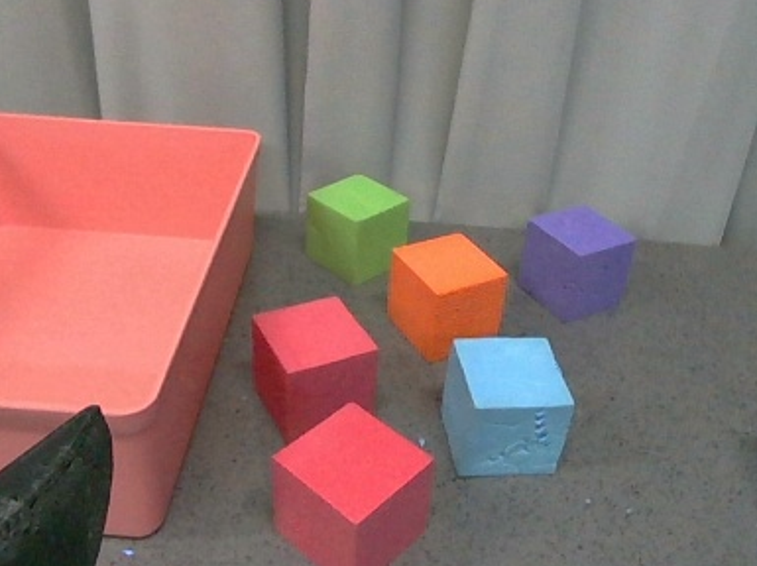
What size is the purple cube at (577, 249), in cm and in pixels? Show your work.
Physical size ≈ 9.3 cm
Endpoints: (564, 319), (586, 207)
Size in pixels = √((586 − 564)² + (319 − 207)²) = 114 px
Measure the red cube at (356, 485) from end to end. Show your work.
Physical size ≈ 7.8 cm
Endpoints: (297, 545), (404, 438)
Size in pixels = √((404 − 297)² + (545 − 438)²) = 151 px
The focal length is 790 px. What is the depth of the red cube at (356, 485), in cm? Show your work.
Distance from the camera = focal length × physical size / size in pixels = 790 × 7.8 / 151 = 40.8 cm
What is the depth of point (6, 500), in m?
0.078
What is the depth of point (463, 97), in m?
0.651
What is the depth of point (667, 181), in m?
0.679
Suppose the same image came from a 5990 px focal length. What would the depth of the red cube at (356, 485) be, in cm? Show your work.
Distance from the camera = focal length × physical size / size in pixels = 5990 × 7.8 / 151 = 309.4 cm
